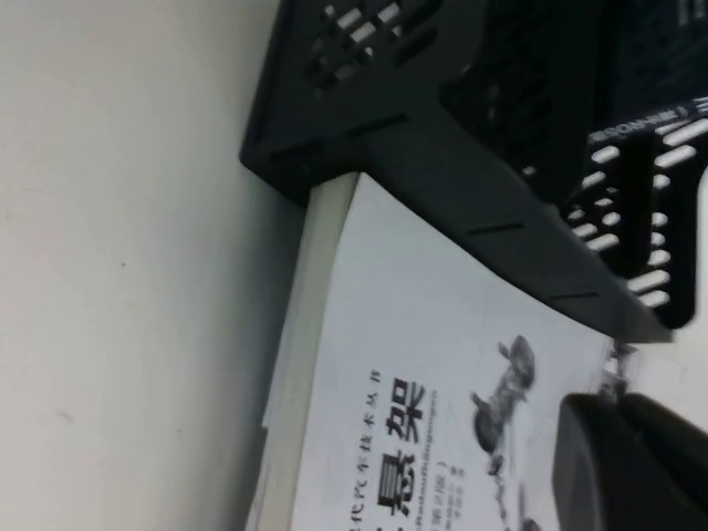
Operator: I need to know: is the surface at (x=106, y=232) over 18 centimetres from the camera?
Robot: Yes.
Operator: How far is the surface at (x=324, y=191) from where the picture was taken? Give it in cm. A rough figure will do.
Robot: Around 28 centimetres.
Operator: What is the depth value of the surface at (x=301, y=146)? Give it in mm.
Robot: Around 268 millimetres.
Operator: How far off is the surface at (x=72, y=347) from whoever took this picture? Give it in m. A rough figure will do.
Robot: Around 0.23 metres.
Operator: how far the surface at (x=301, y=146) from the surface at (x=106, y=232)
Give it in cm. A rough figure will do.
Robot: Around 8 centimetres.
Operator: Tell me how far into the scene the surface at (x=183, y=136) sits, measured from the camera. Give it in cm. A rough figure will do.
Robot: Around 27 centimetres.
